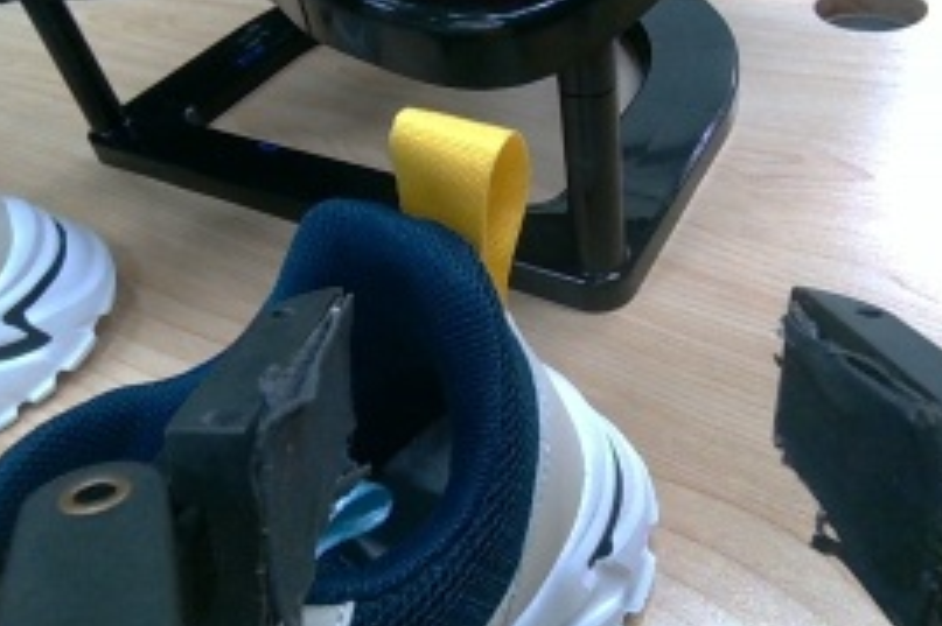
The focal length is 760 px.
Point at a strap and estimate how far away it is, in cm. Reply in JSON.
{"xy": [460, 162], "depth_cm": 12.2}
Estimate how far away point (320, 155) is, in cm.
31.1
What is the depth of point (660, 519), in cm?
19.3
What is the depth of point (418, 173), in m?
0.126
